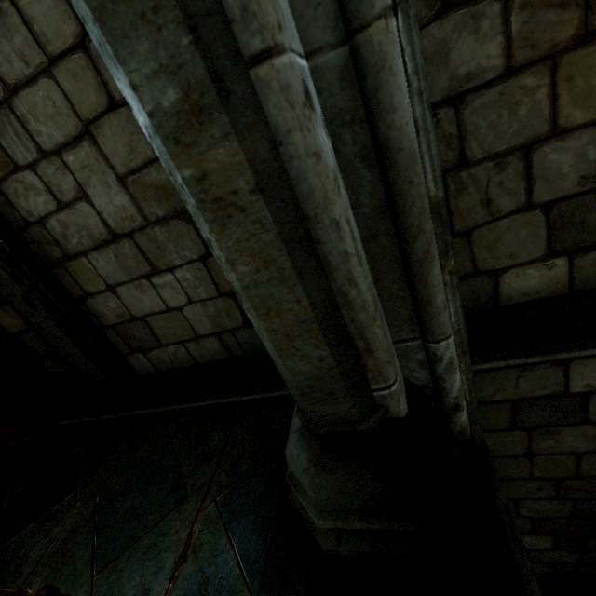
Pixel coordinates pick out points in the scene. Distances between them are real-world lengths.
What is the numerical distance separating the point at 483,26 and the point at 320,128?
164 cm

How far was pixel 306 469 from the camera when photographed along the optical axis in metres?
0.81

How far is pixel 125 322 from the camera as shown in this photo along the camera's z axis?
3.01 meters

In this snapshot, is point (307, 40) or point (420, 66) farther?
point (420, 66)

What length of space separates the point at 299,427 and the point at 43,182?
110 inches

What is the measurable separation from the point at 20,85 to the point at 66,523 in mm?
3184

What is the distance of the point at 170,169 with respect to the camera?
1.71ft

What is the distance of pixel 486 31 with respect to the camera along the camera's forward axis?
1.46 meters

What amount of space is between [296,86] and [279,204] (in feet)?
0.57

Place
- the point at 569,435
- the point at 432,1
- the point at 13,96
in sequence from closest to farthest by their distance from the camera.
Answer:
the point at 432,1 → the point at 13,96 → the point at 569,435

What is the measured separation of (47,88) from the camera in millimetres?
1962

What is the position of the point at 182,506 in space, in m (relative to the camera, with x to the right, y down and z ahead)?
(-0.79, 1.44, 2.06)

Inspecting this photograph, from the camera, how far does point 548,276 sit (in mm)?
2018

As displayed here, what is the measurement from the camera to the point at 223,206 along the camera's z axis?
1.67 ft

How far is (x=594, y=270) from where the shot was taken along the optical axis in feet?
6.39

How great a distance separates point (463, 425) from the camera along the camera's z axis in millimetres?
932

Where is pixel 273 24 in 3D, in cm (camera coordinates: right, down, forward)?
(-3, -38, 41)

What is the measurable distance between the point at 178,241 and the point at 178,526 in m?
2.01

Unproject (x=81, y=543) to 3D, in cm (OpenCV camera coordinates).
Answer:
(-154, 174, 212)

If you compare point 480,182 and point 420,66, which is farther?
point 480,182

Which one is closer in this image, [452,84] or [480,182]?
[452,84]

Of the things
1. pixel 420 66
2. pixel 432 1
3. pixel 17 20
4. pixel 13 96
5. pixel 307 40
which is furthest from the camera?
pixel 13 96

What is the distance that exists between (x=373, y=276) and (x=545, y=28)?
171 centimetres
